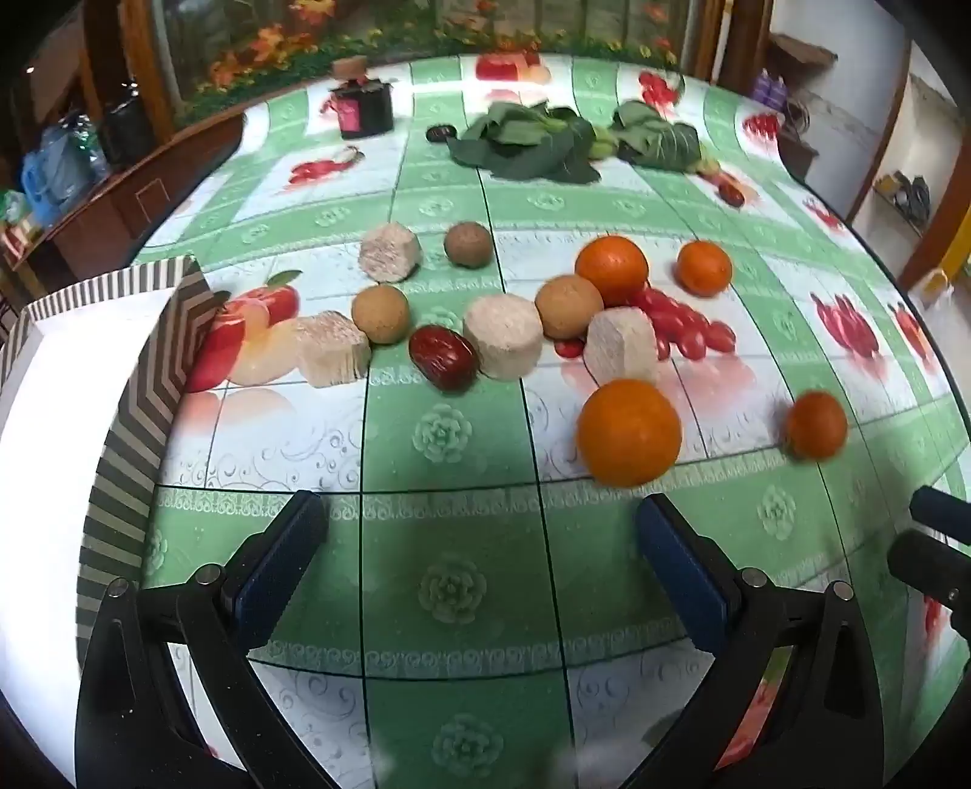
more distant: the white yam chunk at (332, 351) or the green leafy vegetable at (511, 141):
green leafy vegetable
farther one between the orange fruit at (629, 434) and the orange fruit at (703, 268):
orange fruit at (703, 268)
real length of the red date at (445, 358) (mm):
27
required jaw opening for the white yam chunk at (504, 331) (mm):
27
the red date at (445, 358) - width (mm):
19
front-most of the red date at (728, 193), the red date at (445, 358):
red date at (445, 358)
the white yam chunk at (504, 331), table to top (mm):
19
